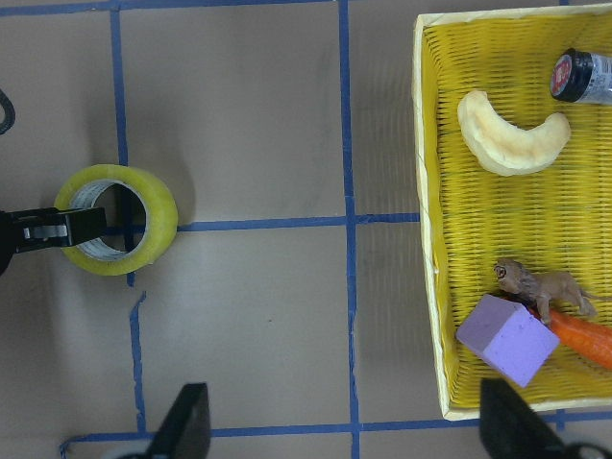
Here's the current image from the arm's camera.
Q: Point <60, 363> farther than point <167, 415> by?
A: The gap is 378 mm.
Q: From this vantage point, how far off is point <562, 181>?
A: It's about 476 mm away.
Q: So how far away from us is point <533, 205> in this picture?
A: Estimated at 478 mm.
